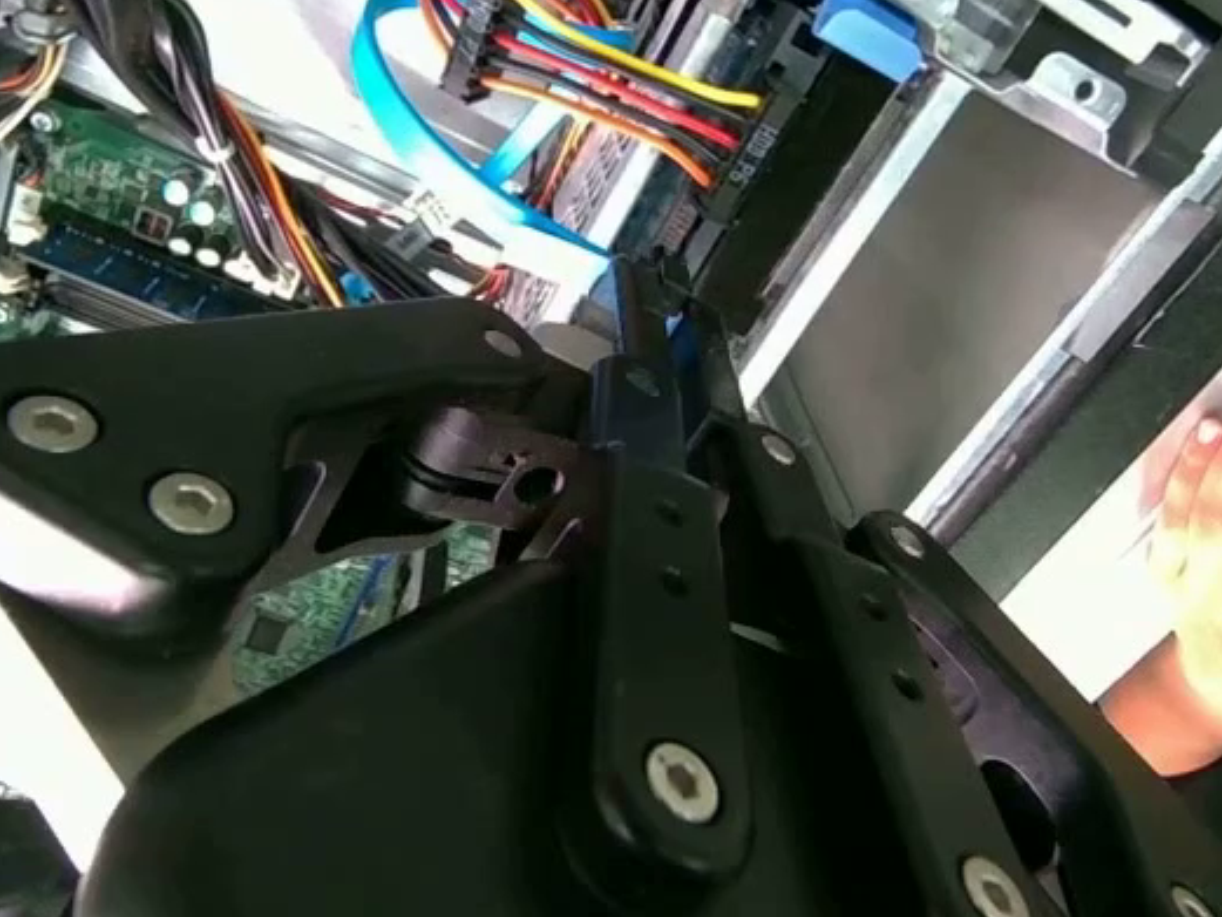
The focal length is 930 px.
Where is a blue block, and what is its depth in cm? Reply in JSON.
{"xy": [857, 22], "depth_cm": 14.0}
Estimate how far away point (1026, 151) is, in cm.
22.5
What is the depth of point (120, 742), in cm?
6.4
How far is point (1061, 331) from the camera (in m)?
0.164
